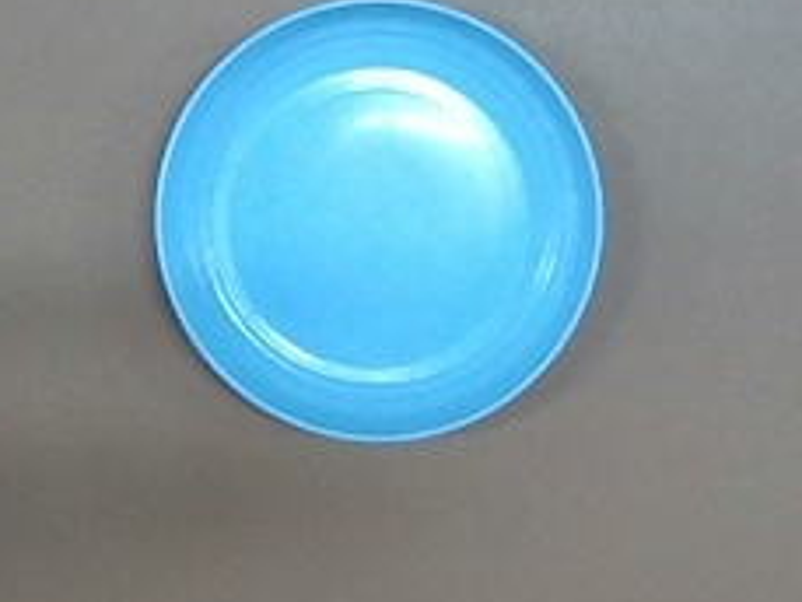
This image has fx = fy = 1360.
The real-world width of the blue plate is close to 19.7 cm.
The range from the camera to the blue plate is 61.6 cm.
